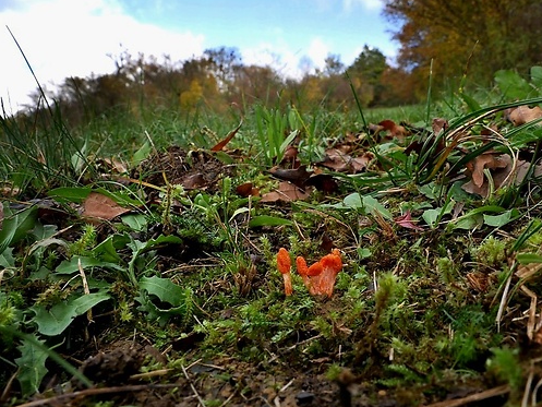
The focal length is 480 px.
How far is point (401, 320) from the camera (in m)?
0.275
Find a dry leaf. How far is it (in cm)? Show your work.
Position in the image: (496, 172)
Edge pixels: (462, 184), (528, 164)
Span in the image = sqrt((528 - 462)^2 + (184 - 164)^2) = 69 px
Actual span: about 5.5 cm
Depth = focal length * actual span / span in the image = 480 * 5.5 / 69 = 38.3 cm
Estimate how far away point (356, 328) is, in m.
0.276
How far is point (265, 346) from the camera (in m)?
0.278
